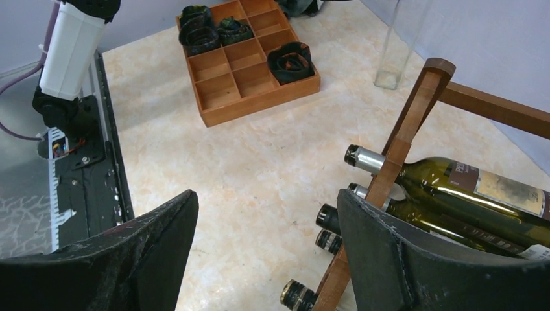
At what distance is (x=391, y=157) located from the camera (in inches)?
9.69

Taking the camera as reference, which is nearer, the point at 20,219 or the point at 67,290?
the point at 67,290

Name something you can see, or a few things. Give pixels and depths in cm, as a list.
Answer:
- wine rack [414,110]: 28.4 cm

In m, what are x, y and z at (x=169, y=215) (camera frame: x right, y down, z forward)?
(-0.041, 0.022, 0.108)

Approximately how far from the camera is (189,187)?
0.540 m

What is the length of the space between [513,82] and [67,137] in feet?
2.936

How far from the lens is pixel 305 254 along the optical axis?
462 millimetres

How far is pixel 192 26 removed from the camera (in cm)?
66.1

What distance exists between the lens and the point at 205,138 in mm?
592

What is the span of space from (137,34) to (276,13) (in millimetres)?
424

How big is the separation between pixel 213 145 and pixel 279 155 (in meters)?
0.140

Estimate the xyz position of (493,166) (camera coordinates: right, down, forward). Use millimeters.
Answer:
(398, 16, 505)

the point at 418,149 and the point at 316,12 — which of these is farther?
the point at 316,12

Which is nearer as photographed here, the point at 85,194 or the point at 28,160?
the point at 85,194

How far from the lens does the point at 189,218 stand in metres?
0.133

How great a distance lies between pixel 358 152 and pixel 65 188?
56.5cm

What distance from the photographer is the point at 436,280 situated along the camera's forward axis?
6.1 cm

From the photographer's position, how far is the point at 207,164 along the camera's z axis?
561 mm
